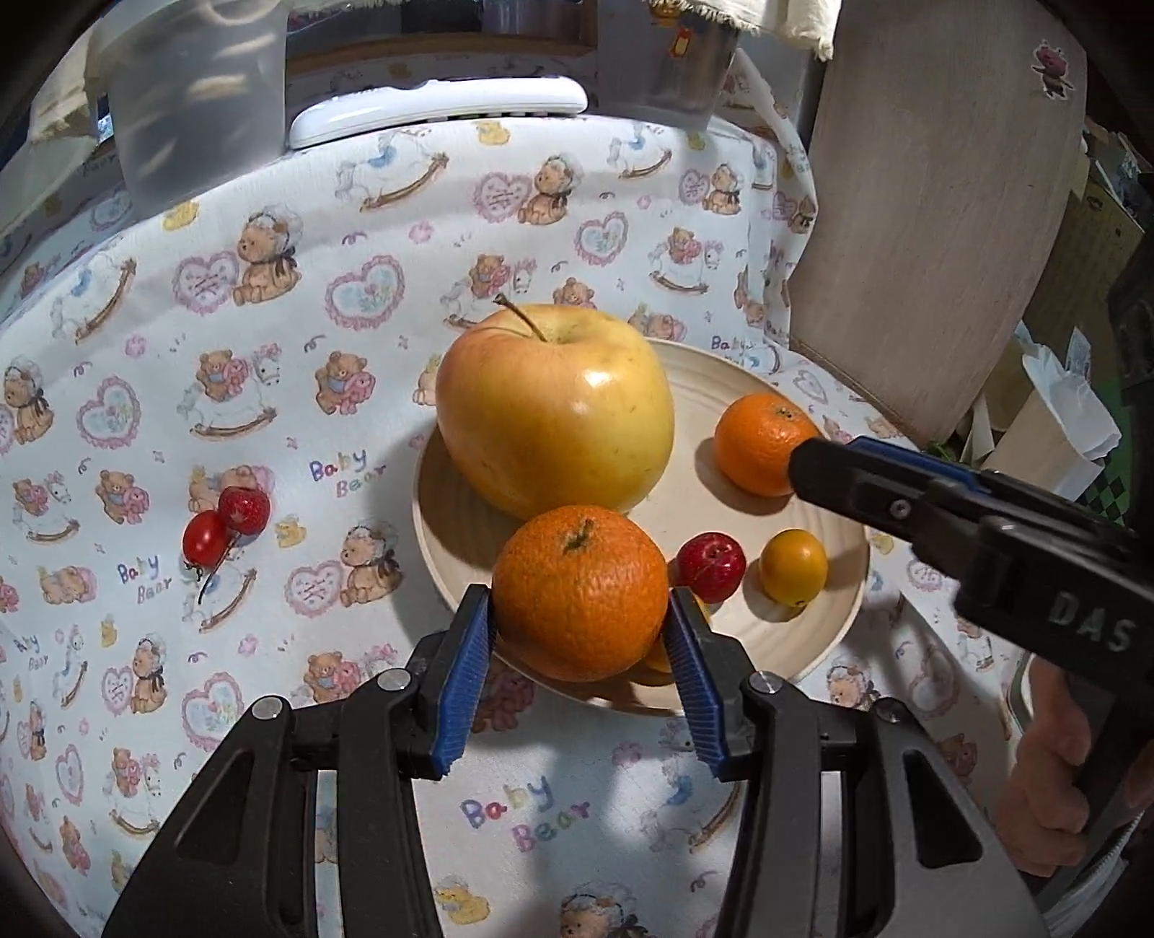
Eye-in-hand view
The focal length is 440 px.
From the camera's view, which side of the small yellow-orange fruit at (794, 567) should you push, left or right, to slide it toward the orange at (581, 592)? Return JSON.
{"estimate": "right"}
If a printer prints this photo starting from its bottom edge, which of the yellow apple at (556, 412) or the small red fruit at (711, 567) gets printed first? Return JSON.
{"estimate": "the small red fruit"}
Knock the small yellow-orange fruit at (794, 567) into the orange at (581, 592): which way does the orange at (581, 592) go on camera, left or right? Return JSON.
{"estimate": "left"}
